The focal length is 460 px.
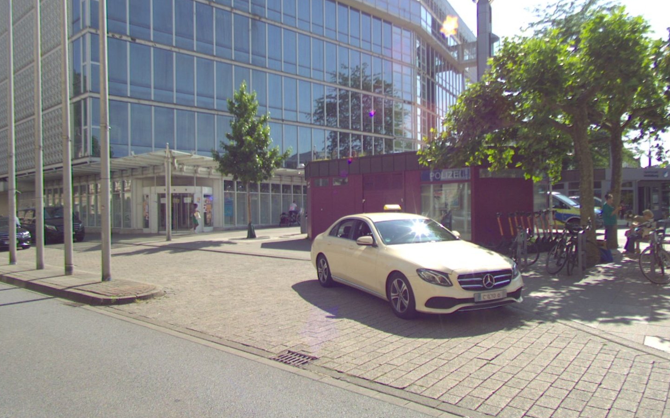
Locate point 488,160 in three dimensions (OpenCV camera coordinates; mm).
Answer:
(5006, -1538, 15293)

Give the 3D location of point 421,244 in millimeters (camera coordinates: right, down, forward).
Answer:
(1344, 536, 7218)

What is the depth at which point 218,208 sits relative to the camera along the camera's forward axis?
29.5 metres

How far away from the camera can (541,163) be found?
13.6 metres

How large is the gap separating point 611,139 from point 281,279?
1135 centimetres

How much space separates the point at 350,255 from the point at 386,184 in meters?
9.53

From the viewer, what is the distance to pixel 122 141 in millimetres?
31447

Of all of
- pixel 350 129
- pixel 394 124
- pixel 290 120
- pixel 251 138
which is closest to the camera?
pixel 251 138

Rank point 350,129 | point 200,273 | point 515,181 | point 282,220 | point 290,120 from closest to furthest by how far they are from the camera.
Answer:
1. point 200,273
2. point 515,181
3. point 282,220
4. point 290,120
5. point 350,129

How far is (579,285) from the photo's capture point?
847 centimetres

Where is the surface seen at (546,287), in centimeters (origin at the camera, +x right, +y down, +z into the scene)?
(375, 135, 834)

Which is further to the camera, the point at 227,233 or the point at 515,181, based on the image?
the point at 227,233

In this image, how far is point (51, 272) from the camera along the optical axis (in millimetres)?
11788

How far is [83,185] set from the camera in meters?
32.7

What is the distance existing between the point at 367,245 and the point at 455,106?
718cm

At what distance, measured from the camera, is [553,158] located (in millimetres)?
16351

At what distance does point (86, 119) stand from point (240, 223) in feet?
39.8

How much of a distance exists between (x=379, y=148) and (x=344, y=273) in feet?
139

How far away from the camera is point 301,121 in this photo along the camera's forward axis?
4269cm

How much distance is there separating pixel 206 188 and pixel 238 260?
16095 mm

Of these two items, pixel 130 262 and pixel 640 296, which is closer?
pixel 640 296

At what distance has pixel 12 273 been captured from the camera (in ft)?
37.8

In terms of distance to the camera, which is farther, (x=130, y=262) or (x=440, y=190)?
(x=440, y=190)
